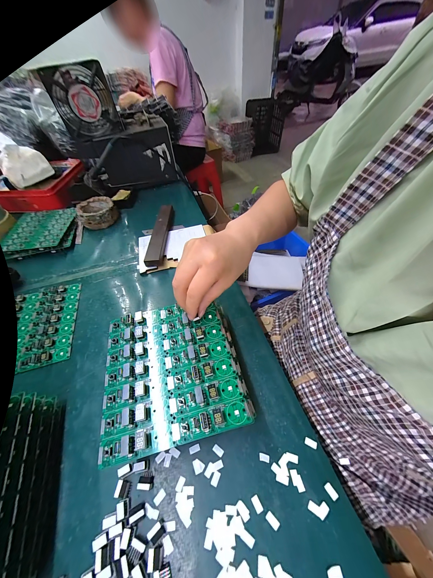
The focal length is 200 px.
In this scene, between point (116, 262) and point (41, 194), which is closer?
point (116, 262)

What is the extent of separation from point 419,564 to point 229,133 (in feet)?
9.936

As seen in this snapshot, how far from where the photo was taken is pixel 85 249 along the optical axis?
44.4cm

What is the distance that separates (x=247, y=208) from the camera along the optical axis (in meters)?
1.156

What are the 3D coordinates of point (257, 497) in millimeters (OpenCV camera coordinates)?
(39, 198, 195)

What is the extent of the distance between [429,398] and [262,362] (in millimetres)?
158

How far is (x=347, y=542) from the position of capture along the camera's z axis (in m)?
0.174

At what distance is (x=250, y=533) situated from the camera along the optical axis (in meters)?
0.181

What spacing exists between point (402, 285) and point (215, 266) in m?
0.148

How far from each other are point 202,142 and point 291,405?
1429 mm

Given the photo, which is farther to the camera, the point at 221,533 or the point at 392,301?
the point at 221,533

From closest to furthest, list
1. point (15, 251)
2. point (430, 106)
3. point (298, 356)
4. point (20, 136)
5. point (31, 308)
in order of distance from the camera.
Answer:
1. point (430, 106)
2. point (298, 356)
3. point (31, 308)
4. point (15, 251)
5. point (20, 136)

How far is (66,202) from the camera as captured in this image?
0.529 meters

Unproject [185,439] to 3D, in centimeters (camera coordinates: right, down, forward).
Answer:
(-2.8, 13.4, 18.2)

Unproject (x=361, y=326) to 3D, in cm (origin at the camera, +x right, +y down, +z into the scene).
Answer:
(12.1, 3.1, 17.0)

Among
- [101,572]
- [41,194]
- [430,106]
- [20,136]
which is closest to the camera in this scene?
[430,106]

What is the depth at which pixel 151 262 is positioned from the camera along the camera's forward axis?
381 mm

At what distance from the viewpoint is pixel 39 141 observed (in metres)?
0.638

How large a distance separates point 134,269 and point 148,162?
34.4cm

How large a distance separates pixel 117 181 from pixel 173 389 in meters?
0.607

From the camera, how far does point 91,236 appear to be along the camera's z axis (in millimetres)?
475

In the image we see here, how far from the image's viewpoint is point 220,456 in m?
0.215
